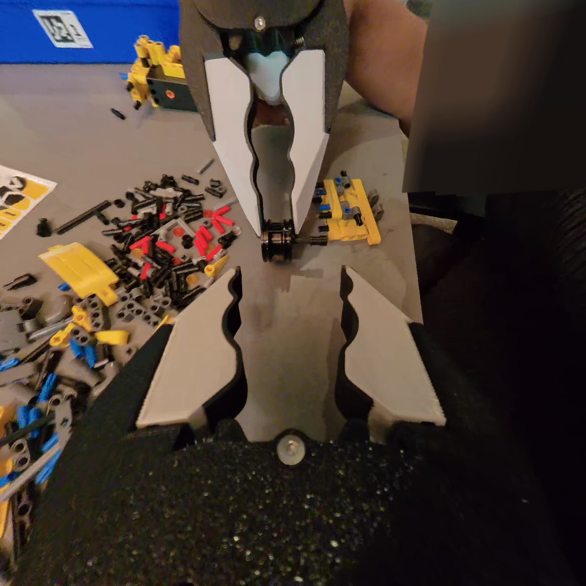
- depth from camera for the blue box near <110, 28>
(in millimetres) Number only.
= 273
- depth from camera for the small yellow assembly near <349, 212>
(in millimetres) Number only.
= 188
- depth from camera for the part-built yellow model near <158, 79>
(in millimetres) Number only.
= 241
